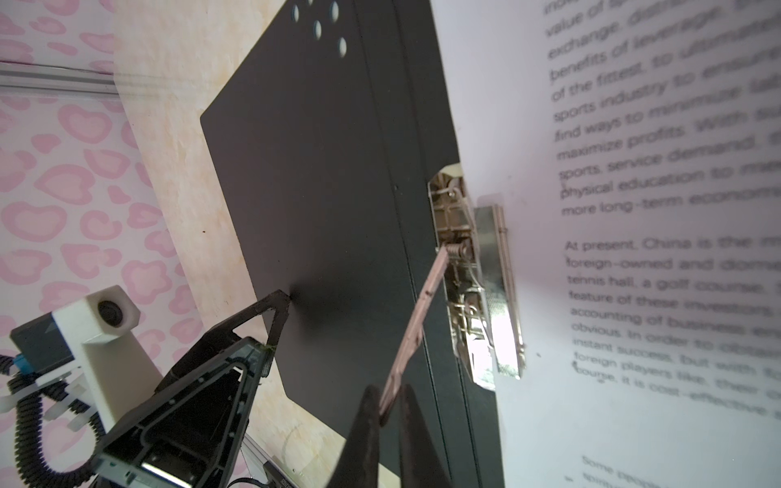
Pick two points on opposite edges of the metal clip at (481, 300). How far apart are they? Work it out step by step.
Physical size ≈ 8.5 cm
Opposite edges: (461, 176), (493, 373)
Size in the image = sqrt((493 - 461)^2 + (373 - 176)^2) = 200 px
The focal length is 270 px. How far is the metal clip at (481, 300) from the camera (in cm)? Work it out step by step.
Distance = focal length * physical size / size in the image = 270 * 8.5 / 200 = 11.5 cm
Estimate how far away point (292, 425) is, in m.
0.352
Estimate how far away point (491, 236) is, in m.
0.109
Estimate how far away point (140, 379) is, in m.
0.192
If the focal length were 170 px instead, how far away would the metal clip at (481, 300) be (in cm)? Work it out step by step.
Distance = focal length * physical size / size in the image = 170 * 8.5 / 200 = 7.2 cm
